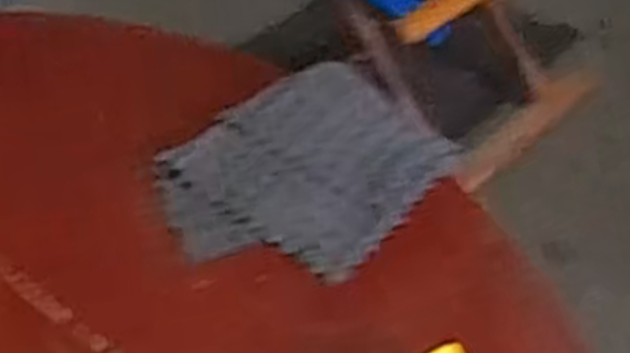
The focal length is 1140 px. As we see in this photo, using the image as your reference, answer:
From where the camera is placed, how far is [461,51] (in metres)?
1.284

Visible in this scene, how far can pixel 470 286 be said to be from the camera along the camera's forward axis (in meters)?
0.566

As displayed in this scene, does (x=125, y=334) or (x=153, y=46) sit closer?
(x=125, y=334)

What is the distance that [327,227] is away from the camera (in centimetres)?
59.3

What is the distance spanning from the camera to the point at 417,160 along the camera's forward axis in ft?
2.061

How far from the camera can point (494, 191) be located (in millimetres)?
1213

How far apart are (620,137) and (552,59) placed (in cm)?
21.0

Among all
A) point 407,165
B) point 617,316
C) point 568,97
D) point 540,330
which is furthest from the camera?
point 568,97

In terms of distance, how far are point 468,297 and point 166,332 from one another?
0.488ft

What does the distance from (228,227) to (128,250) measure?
52mm

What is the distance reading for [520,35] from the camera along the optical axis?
4.487 feet

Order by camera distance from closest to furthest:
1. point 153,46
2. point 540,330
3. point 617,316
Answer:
point 540,330
point 153,46
point 617,316

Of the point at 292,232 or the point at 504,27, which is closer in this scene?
the point at 292,232

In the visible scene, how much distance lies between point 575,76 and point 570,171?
220 millimetres

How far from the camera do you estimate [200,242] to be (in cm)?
59.8

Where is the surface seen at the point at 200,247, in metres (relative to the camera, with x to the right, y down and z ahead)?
(-0.058, 0.036, 0.596)

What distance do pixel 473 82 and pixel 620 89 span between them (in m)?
0.200

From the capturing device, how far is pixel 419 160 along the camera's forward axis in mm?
627

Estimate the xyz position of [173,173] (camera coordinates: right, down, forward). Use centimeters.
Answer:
(-7.6, -0.2, 62.4)

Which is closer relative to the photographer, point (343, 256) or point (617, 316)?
point (343, 256)

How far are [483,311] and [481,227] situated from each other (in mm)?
54

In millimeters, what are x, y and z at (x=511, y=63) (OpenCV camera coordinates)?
(227, -131, 1308)

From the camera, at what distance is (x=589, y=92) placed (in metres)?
1.317
